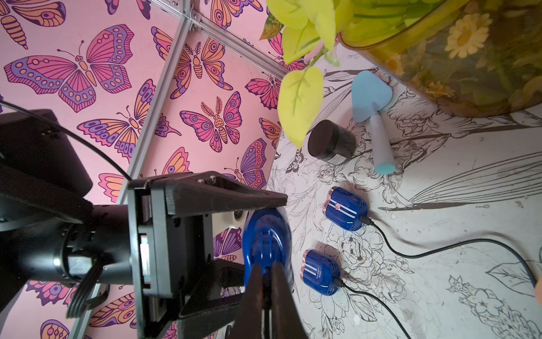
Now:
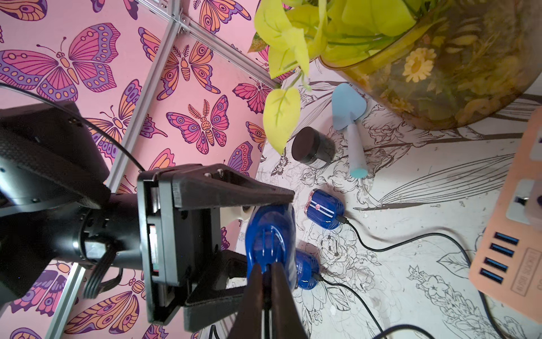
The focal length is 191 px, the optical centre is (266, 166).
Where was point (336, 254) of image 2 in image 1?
[359, 258]
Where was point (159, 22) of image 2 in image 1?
[171, 20]
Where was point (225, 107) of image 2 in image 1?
[238, 103]
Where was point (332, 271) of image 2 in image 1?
[355, 276]
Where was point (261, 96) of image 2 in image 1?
[275, 91]
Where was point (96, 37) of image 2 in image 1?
[112, 38]
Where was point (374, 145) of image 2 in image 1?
[402, 138]
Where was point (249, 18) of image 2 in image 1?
[261, 9]
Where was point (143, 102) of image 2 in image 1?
[157, 102]
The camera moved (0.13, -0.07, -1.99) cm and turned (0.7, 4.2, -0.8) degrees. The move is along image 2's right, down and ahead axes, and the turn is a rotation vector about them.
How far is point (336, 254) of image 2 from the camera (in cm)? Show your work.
Match in image 1: (359, 258)
Lens distortion: small, but non-square pixels can throw off triangulation
Estimated depth ≈ 31.7 cm
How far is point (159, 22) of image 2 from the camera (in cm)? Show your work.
Match in image 1: (171, 20)
Lens distortion: small, but non-square pixels can throw off triangulation
Estimated depth ≈ 60.4 cm
